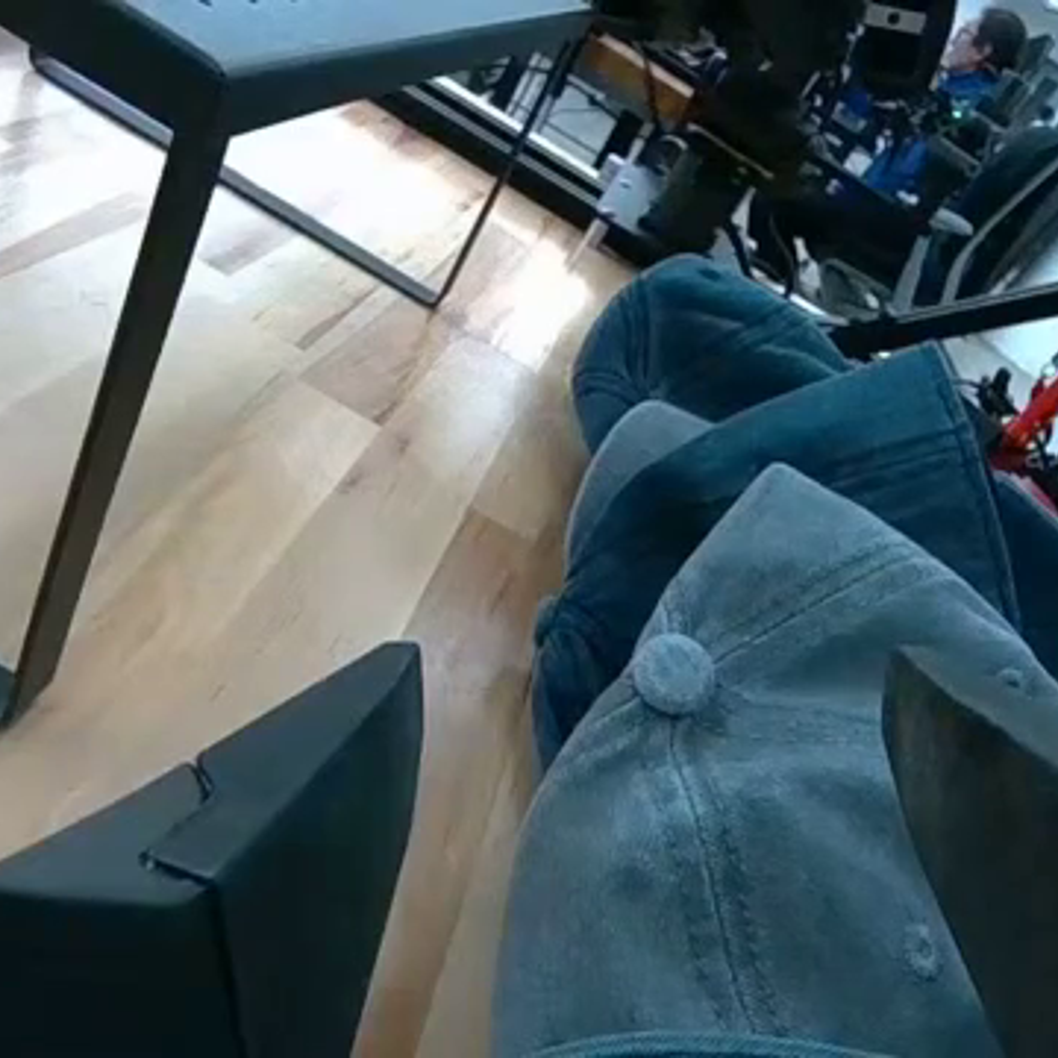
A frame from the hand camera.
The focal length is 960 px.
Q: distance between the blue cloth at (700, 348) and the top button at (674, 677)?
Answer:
28cm
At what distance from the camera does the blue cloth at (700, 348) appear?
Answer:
43cm
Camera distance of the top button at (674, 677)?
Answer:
17cm
